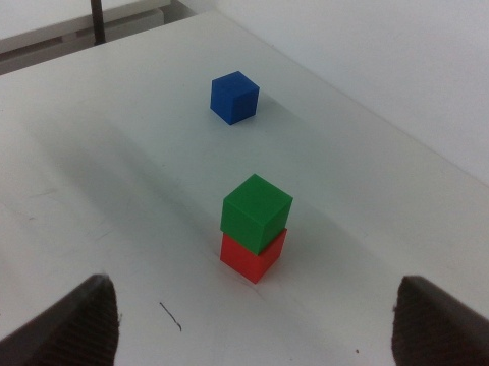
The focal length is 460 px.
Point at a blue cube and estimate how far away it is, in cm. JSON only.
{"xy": [235, 90], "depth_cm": 65.2}
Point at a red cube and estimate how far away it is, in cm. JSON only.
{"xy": [251, 264], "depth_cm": 48.2}
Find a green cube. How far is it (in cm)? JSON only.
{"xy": [258, 203], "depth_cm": 44.6}
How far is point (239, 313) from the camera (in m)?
0.47
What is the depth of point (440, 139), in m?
0.68
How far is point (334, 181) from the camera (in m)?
0.62
